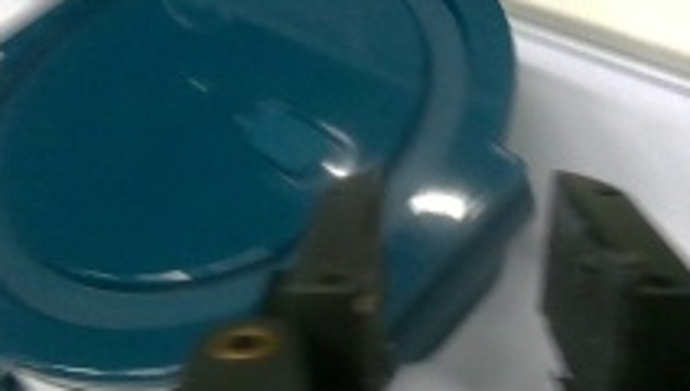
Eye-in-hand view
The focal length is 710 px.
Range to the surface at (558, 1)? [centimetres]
24.4 centimetres.
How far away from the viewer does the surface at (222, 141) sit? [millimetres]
164 millimetres.
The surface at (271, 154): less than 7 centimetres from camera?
No.
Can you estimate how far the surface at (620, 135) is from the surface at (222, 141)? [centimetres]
12.9 centimetres.
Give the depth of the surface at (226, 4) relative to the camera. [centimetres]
19.3 centimetres.
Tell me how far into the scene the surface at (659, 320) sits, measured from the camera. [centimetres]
7.2 centimetres.
